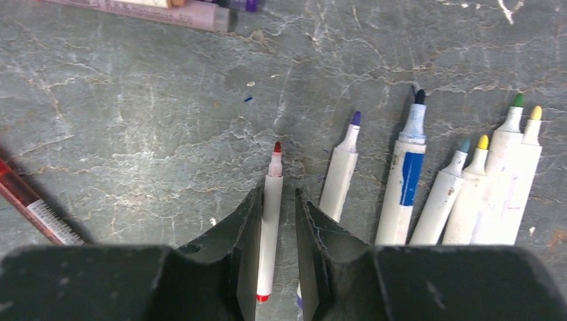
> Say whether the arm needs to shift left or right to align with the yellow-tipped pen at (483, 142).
right
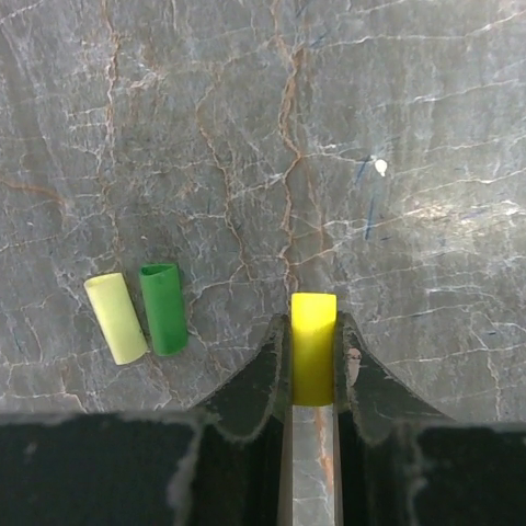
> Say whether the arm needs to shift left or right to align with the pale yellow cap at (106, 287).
left
